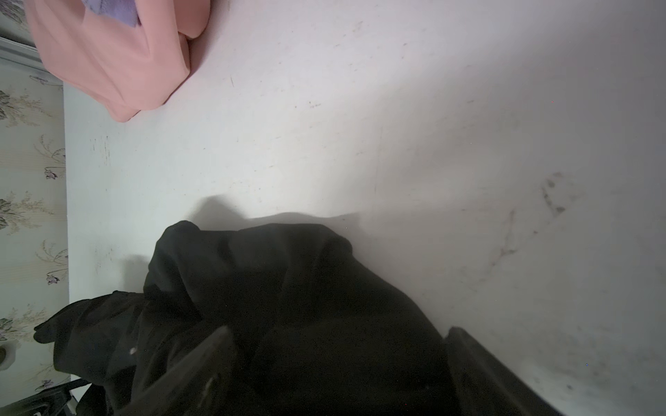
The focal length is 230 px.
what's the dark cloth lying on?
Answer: a white, scuffed surface
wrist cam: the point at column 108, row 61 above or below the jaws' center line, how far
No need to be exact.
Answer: 102mm up
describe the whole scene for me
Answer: a crumpled black or very dark cloth lies on a white surface with some scuffs and smudges, close to the gripper's two jaws. a pink item with a bit of lavender on it sits near the top left corner. along the left side there's pale wallpaper with a plant-like pattern.
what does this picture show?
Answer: a close view of a dark crumpled cloth between gripper jaws on a white surface, with something pink off in the corner.
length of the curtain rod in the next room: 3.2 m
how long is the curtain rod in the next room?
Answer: 3.2 m
